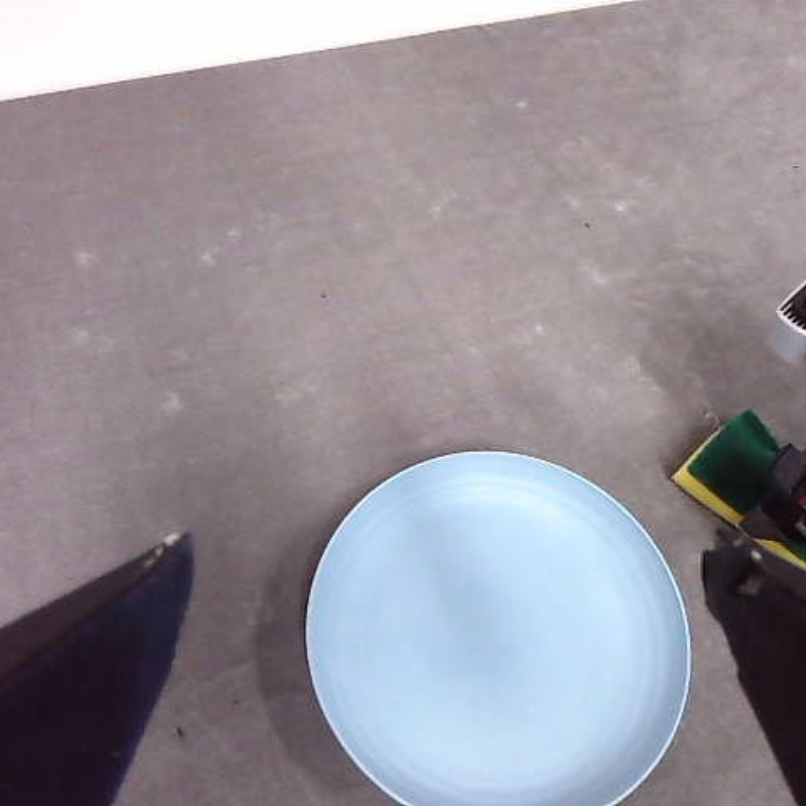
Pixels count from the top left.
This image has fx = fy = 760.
Operator: In the approach direction, what's the distance between the fingertips and the plate at (501, 628)? I need it in centimeters. Roughly is fine.
Robot: Roughly 24 cm.
Operator: fingers to the cloth at (732, 464) how far
I need it in centimeters. Roughly is fine.
Robot: Around 38 cm to the cloth at (732, 464).
Operator: What lateral offset separates the plate at (501, 628) from the gripper's fingertips? I need it in centimeters. Roughly is fine.
Robot: About 3 cm right.
